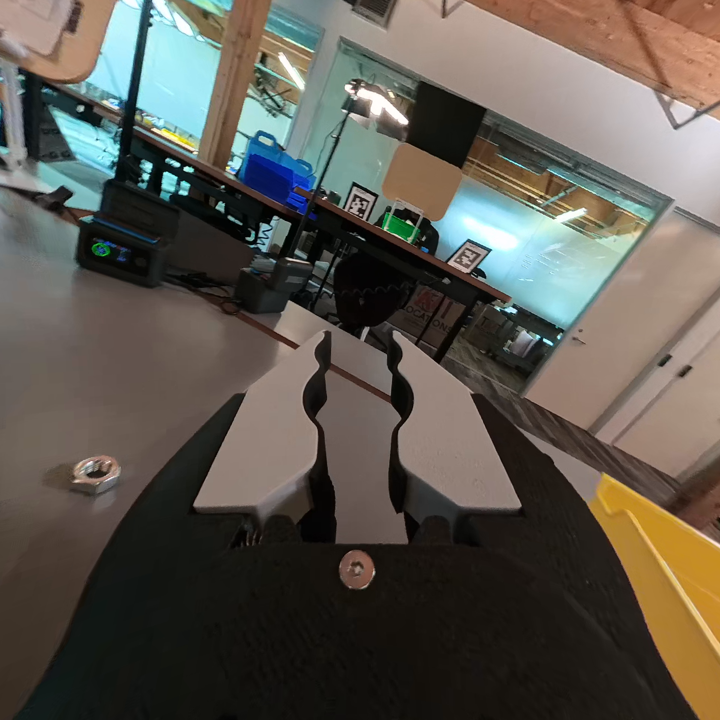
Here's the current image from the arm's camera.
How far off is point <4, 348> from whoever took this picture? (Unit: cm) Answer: 19.2 cm.
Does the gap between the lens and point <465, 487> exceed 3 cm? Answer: Yes.
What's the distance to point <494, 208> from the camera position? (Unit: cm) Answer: 333.3 cm.
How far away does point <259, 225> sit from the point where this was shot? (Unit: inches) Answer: 93.3 in.
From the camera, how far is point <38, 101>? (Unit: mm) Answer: 571 mm.
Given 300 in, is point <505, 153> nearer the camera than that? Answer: Yes.
